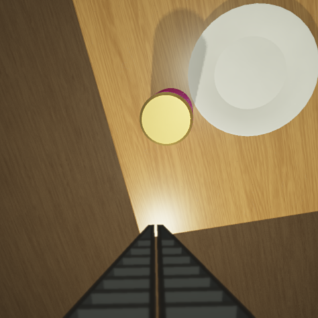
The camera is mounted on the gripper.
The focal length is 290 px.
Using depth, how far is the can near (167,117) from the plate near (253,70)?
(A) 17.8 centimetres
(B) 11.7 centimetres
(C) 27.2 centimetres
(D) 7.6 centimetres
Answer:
A
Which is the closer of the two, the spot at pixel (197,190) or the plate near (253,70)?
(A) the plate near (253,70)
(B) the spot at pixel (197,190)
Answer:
A
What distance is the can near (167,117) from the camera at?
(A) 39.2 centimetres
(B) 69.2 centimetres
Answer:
A
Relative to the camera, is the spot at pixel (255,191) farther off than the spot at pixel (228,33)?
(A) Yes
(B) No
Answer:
A
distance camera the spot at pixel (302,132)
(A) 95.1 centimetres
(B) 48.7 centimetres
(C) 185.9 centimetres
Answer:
B
